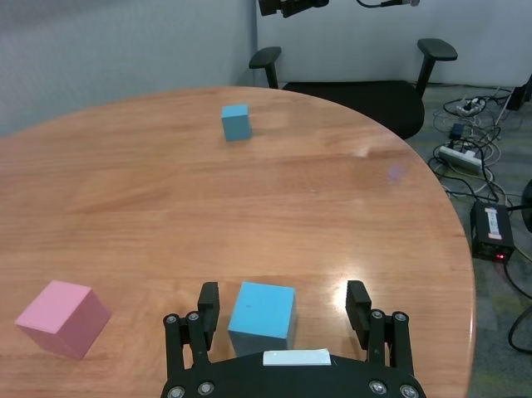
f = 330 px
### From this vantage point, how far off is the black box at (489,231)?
~110.5 cm.

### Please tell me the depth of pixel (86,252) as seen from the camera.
~26.1 cm.

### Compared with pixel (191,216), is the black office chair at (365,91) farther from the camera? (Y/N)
Y.

